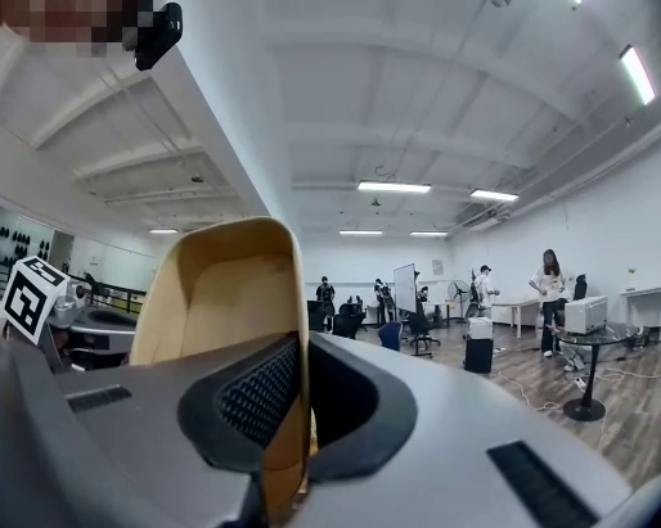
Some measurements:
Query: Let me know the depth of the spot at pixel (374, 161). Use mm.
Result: 3391 mm
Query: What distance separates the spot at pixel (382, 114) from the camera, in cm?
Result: 238.2 cm
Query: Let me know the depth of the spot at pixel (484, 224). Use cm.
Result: 464.1 cm
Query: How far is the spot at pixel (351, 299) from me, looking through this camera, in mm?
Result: 6143 mm
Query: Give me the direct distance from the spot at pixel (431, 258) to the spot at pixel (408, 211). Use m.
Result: 2.064 m
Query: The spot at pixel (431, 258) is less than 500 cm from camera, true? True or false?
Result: false
